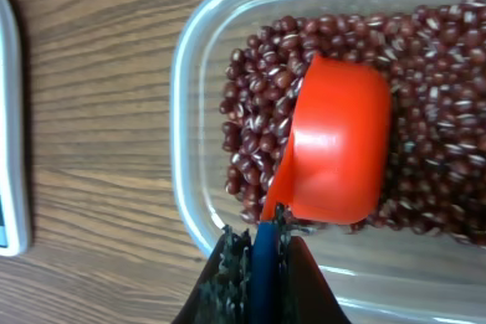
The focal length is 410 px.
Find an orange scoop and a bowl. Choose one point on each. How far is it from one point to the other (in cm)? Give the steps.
Orange scoop: at (330, 174), depth ≈ 12.9 cm
Bowl: at (407, 278), depth ≈ 19.4 cm
Difference in the image plane ≈ 7.6 cm
Depth difference = 19.4 - 12.9 = 6.5 cm
Total distance = √(difference in the image plane² + depth difference²) = √(7.6² + 6.5²) = 10.0 cm
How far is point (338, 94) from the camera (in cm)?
13.3
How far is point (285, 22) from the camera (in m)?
0.159
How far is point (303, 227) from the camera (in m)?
0.212
